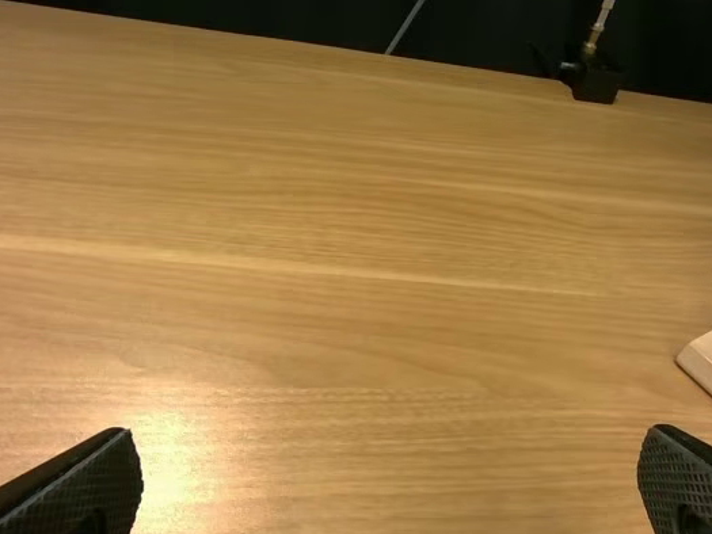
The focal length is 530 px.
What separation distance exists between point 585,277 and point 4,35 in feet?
1.75

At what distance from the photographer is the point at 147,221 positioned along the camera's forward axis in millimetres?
326

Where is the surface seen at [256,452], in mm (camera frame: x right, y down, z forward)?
(-41, 78, 223)

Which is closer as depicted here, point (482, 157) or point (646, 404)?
point (646, 404)

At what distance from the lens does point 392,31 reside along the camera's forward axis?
608 mm

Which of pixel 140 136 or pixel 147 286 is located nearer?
pixel 147 286

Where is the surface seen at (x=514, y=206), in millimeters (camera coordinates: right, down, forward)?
(118, -45, 388)

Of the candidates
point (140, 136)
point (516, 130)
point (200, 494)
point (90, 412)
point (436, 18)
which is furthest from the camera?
point (436, 18)

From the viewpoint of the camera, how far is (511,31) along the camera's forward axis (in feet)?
2.13

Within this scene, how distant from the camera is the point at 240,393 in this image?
244 millimetres

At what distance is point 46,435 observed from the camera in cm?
21.9

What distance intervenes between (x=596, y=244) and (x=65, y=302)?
330 mm

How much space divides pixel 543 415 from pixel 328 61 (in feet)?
1.38

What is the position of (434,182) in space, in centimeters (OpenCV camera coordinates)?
(5.9, -6.4, 39.8)

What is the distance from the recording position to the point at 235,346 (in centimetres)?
26.4

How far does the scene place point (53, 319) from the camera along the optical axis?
0.26 meters

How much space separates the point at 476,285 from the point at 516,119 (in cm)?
25.0

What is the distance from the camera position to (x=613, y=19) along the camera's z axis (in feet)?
2.18

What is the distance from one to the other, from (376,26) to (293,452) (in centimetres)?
51.8

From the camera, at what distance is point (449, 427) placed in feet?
0.80

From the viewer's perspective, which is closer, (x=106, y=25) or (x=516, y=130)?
(x=516, y=130)

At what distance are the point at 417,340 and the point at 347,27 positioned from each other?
450mm

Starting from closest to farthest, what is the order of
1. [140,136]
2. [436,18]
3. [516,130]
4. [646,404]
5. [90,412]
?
[90,412], [646,404], [140,136], [516,130], [436,18]
